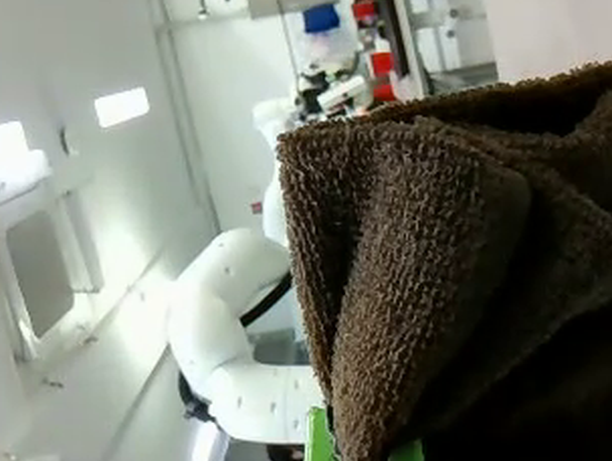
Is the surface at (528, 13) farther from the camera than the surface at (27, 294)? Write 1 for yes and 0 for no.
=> 0
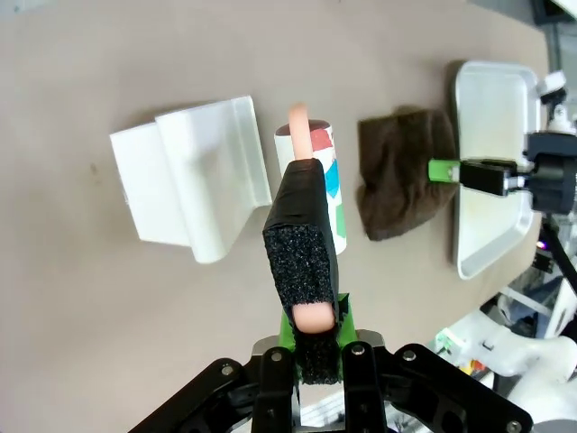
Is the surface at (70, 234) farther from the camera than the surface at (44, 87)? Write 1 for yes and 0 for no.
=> 1
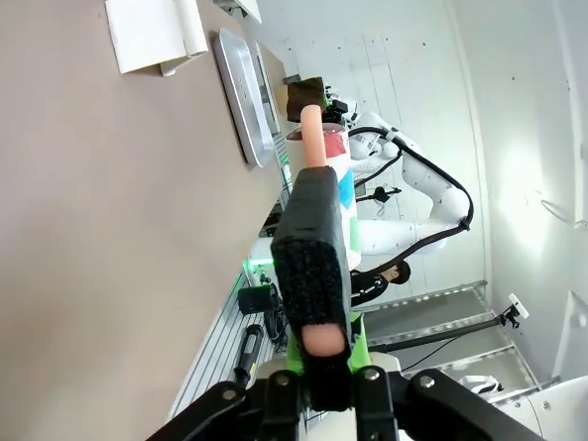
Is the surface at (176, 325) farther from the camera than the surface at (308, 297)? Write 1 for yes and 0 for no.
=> 1
